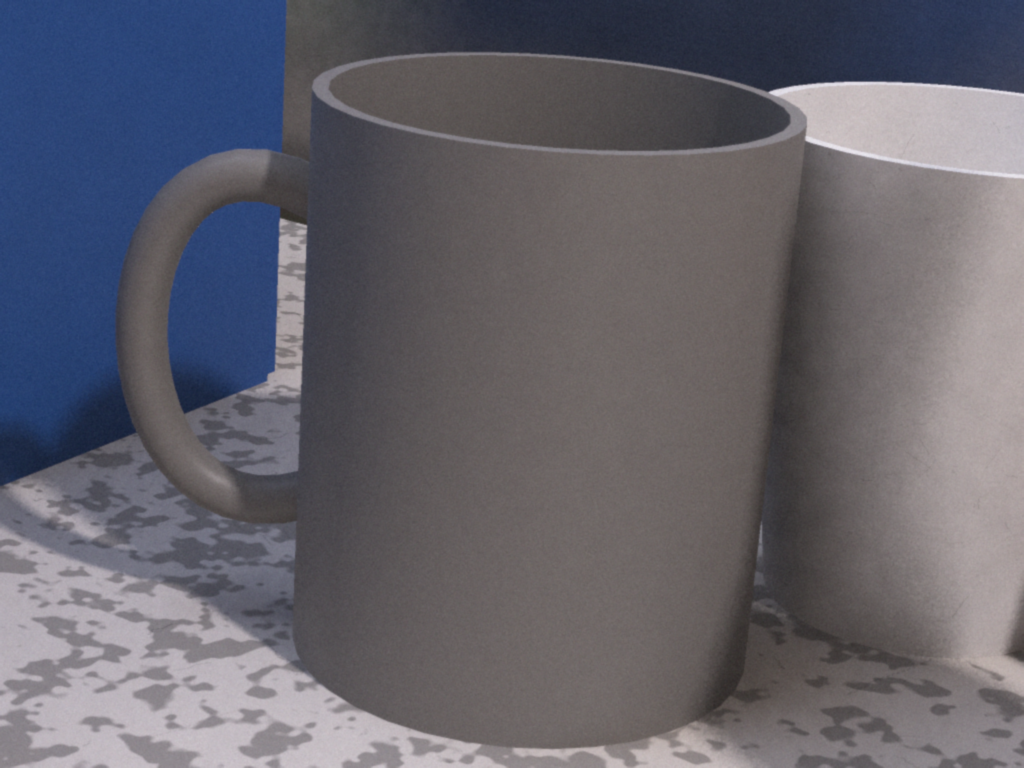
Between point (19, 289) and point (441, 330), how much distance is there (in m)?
0.149

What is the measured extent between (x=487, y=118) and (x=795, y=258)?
7.0 centimetres

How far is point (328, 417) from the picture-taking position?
1.231 ft

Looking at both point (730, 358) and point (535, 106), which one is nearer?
point (730, 358)

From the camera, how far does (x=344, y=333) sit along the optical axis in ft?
1.200

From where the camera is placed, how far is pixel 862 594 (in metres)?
0.419

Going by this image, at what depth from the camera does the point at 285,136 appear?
2.528ft

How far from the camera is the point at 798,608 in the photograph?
43.2 cm

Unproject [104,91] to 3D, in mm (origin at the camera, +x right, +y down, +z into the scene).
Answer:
(-93, -67, 472)

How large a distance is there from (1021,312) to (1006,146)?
8.2 cm

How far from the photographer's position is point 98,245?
48.2cm

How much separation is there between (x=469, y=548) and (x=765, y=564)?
4.12 inches

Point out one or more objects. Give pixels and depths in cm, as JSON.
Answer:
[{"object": "mug", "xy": [510, 385], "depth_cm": 35.1}]

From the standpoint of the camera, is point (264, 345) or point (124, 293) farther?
point (264, 345)

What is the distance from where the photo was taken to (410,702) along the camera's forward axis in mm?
376

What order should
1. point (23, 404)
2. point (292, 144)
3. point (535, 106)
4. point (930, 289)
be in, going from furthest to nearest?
point (292, 144) > point (23, 404) > point (535, 106) > point (930, 289)

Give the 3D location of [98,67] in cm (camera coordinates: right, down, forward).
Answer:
(-9.4, -7.2, 46.8)

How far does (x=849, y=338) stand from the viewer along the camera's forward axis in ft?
1.308
